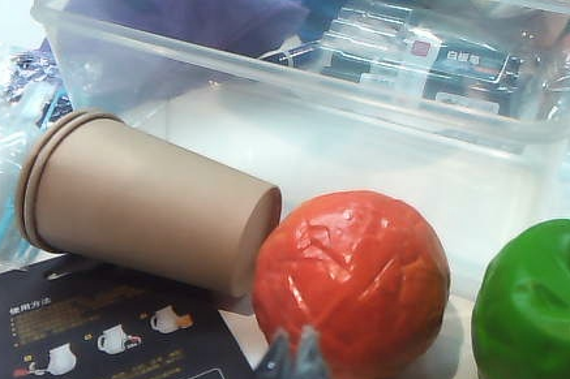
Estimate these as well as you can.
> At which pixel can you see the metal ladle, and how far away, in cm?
not in the image
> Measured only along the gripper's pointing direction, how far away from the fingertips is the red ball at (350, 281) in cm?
8.9 cm
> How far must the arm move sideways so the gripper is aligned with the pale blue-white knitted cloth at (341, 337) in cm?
no pale blue-white knitted cloth in this image
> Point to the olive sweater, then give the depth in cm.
not in frame
